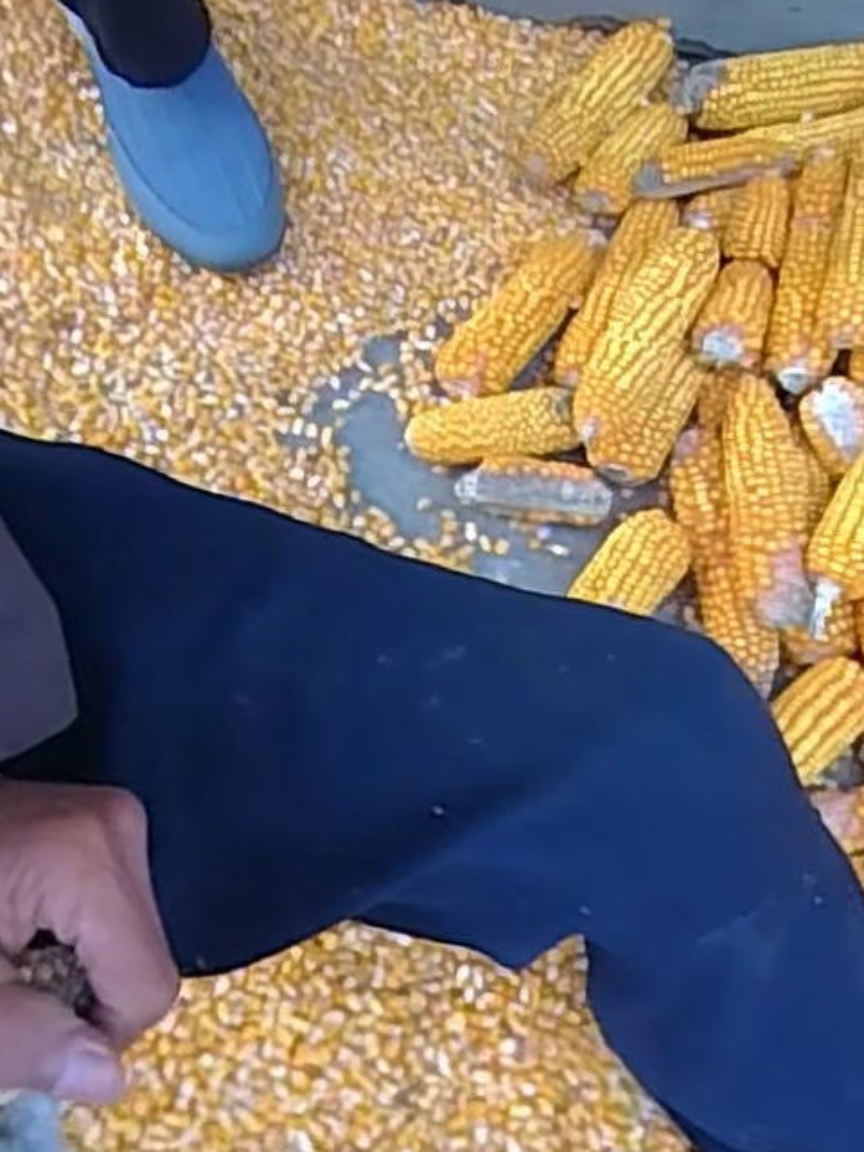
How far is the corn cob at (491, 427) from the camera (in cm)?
76.7
